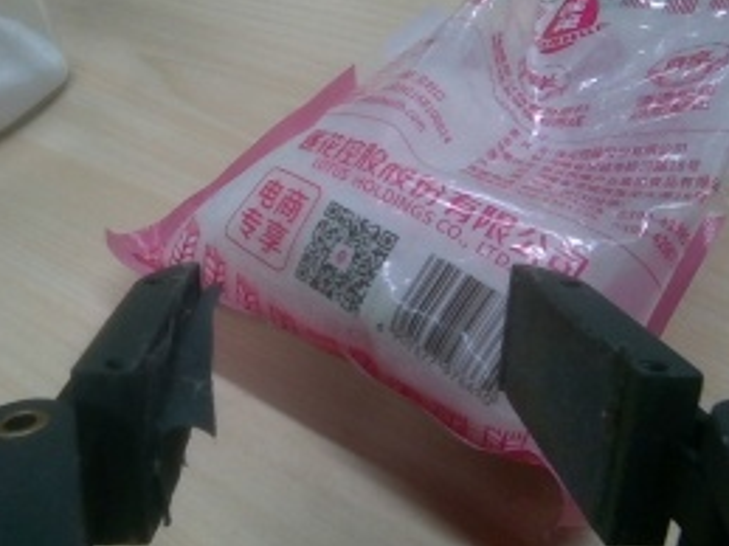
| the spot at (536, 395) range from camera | 3.7 inches. |
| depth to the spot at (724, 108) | 6.3 inches. |
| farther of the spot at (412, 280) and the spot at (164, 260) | The spot at (164, 260). |
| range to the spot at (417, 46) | 7.2 inches. |
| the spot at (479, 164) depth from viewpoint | 6.3 inches. |
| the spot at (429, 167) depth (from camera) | 6.1 inches. |
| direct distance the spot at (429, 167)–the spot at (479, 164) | 0.6 inches. |
